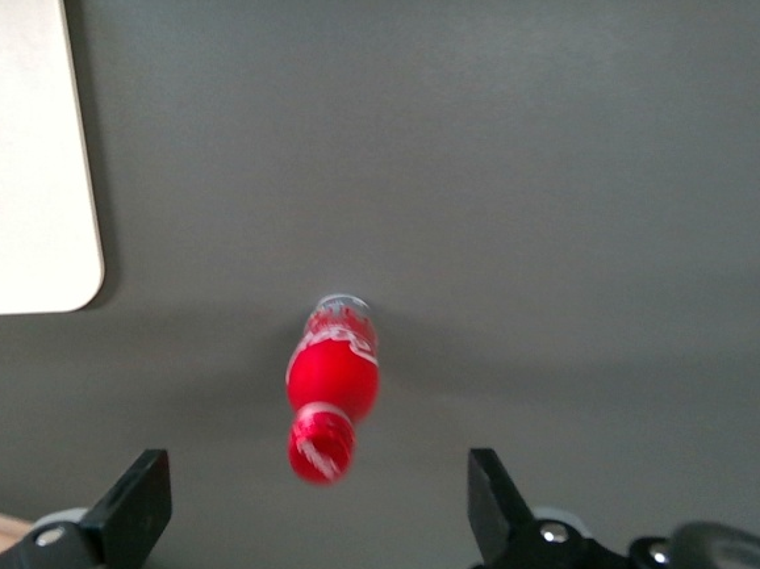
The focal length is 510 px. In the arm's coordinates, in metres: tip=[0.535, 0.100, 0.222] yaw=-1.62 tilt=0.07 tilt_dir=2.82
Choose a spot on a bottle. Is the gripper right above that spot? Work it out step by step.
Bottle: at (332, 372)
Spot straight below the gripper: (332, 338)
Gap right in the picture ≈ 0.000 m
Gap up in the picture ≈ -0.009 m
Picture right, in the arm's axes = (cos(yaw), sin(yaw)) = (cos(-1.62), sin(-1.62)) = (-0.049, -0.999)
Picture up, in the arm's axes = (-sin(yaw), cos(yaw)) = (0.999, -0.049)
Move = gap right * picture right + gap up * picture up = 0.000 * (-0.049, -0.999) + (-0.009) * (0.999, -0.049) = (-0.009, 0.000) m
Goal = tip + move = (0.535, 0.100) + (-0.009, 0.000) = (0.526, 0.100) m
Distance to move = sqrt((-0.009)^2 + 0.000^2) = 0.009 m
Lined up (within 0.02 m)? 0.009 < 0.02, so yes
